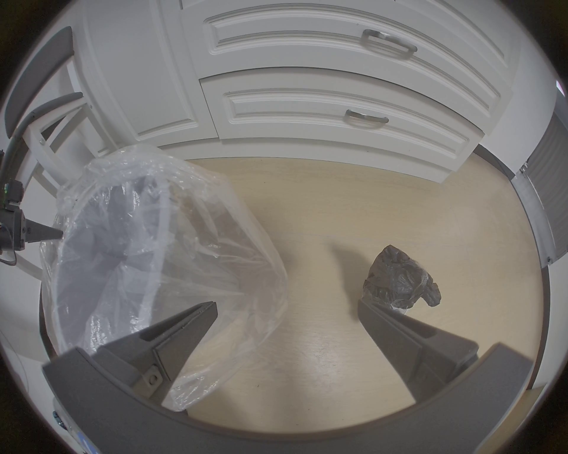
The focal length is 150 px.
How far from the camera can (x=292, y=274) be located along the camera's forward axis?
304mm

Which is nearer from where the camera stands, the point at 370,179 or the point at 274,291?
the point at 274,291

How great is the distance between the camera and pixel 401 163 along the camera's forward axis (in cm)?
39.2

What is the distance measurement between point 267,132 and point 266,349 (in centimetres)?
50.3

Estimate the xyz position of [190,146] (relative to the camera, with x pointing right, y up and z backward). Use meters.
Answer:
(-0.319, 0.277, -0.437)

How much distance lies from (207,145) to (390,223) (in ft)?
1.939

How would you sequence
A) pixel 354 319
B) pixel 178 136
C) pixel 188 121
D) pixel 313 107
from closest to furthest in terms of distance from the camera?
pixel 354 319 < pixel 313 107 < pixel 188 121 < pixel 178 136

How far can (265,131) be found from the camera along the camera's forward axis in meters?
0.375

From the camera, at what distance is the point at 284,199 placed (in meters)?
0.390

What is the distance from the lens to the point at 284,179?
1.384ft

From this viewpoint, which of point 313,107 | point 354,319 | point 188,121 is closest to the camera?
point 354,319

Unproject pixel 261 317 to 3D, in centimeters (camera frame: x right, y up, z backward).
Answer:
(-4.2, -17.0, -26.6)

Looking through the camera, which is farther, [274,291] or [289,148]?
[289,148]

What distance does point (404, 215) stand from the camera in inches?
14.16

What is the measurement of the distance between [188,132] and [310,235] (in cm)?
47.1

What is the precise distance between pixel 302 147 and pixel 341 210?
21.6 cm

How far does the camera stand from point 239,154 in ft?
1.525

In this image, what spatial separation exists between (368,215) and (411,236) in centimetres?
13.0

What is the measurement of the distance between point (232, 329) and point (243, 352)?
0.050 meters

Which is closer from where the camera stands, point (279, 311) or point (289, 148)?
point (279, 311)

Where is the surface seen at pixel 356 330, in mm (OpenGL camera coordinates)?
(140, -198, -245)

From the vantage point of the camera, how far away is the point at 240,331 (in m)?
0.253

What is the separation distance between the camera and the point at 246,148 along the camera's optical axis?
44.2 centimetres
